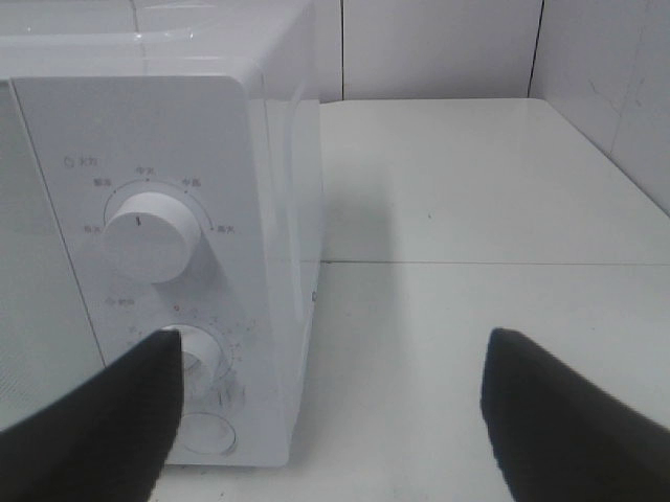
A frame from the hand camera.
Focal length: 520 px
which farther the surface at (341, 73) or the surface at (632, 391) = The surface at (341, 73)
camera depth of the surface at (252, 86) = 8.5 inches
distance from camera to the surface at (25, 460) = 2.7 inches
point-to-point distance the surface at (25, 460)–the surface at (341, 73) = 40.6 inches
the surface at (349, 315) vs the surface at (134, 266) nearer camera = The surface at (134, 266)
the surface at (196, 429) observed depth = 11.8 inches
the surface at (349, 315)–the surface at (196, 429) distance = 7.6 inches
distance from the surface at (632, 391) to the surface at (134, 266) = 14.1 inches
